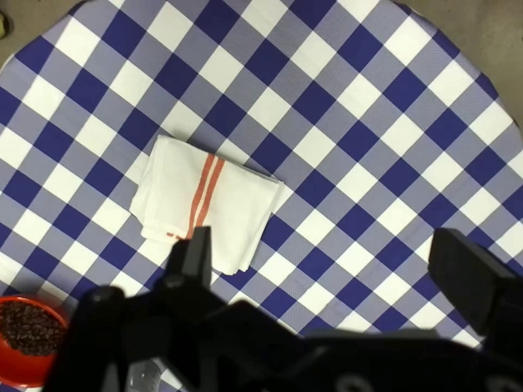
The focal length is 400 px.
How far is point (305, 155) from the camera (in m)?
0.554
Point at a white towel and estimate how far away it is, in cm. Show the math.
Position in the image: (241, 201)
Edges: (140, 181), (262, 231)
Apparent size = √((262 − 140)² + (231 − 181)²) = 132 px
True size ≈ 19.1 cm
Distance = focal length × true size / apparent size = 400 × 19.1 / 132 = 57.9 cm
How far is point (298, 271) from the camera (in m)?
0.612
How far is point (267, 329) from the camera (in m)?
0.090
